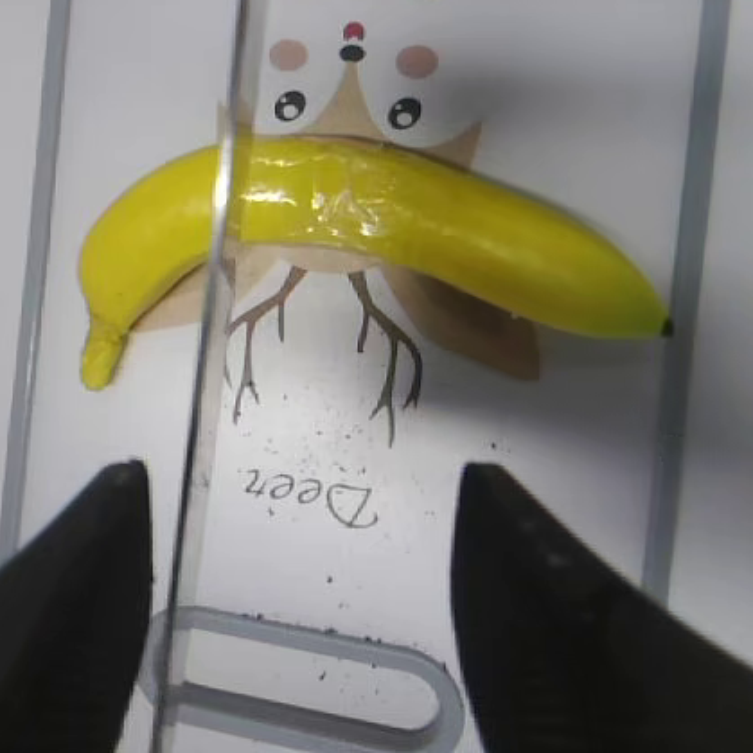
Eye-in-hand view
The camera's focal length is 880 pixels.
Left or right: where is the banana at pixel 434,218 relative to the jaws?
Right
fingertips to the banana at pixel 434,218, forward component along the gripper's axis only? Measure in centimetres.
~14.3 centimetres
